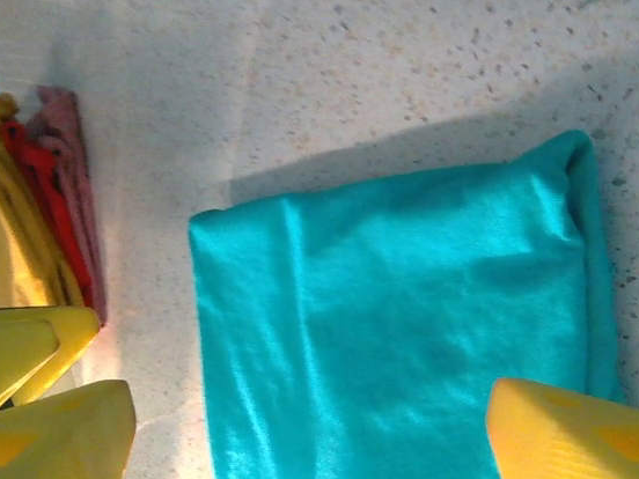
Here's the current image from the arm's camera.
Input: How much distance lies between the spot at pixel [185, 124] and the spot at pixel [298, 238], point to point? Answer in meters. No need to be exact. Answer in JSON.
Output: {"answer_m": 0.16}
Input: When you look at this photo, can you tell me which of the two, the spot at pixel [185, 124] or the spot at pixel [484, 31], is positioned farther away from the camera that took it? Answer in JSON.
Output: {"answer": "spot at pixel [185, 124]"}
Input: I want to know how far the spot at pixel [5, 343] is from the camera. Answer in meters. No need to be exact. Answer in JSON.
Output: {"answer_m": 0.18}
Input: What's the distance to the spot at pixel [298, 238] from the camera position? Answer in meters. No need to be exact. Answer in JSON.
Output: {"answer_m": 0.21}
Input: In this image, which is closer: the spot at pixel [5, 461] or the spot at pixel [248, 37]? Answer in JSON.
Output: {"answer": "spot at pixel [5, 461]"}
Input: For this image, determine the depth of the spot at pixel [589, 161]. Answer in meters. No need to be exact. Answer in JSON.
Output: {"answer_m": 0.14}
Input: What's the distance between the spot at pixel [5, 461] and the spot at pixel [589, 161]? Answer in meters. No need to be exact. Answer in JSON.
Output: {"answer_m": 0.16}
